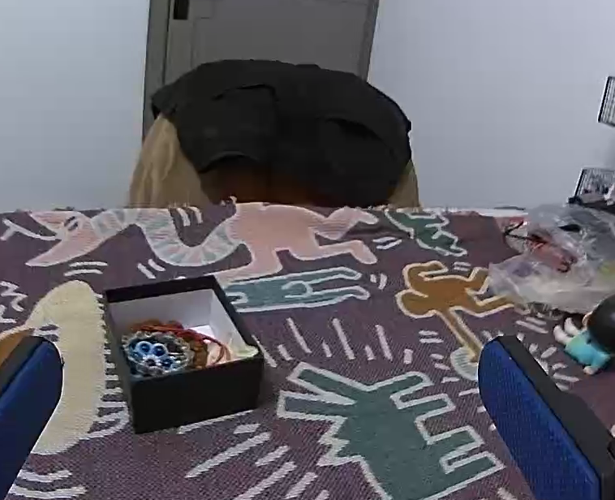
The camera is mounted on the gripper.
Query: Nearer to camera: the small black-haired figurine near [604, 332], or the table near [327, 489]? Answer in a sentence.
Result: In this photo, of the small black-haired figurine near [604, 332] and the table near [327, 489], the one closer to the camera is the table.
Query: Estimate the real-world distance between the small black-haired figurine near [604, 332] and the dark jacket near [287, 123]. Report lengths in mm. Answer in a sentence.
Result: The distance from the small black-haired figurine near [604, 332] to the dark jacket near [287, 123] is 632 mm.
Query: Estimate the camera's range to the dark jacket near [287, 123]. Report lengths in mm. Answer in a sentence.
Result: From the lens, the dark jacket near [287, 123] is about 877 mm away.
Query: How far off is the table near [327, 489] from the point at [129, 265] in mm? Answer in a sentence.
Result: The segment joining the point at [129, 265] and the table near [327, 489] has a length of 337 mm.
Query: Does the point at [444, 406] lie beyond 300 mm of the camera? Answer yes or no.
Result: yes
Query: Work out how far the point at [462, 22] is from the camera's viewpoint. Report lengths in mm. Answer in a sentence.
Result: Looking through the camera, the point at [462, 22] is about 1385 mm away.
Query: Along the viewing direction, how far away is the point at [366, 320] in mm? Answer in a sentence.
Result: Along the camera's viewing axis, the point at [366, 320] is 530 mm out.
Query: the camera and the point at [454, 196] less than 2000 mm apart? Answer yes or no.
Result: yes
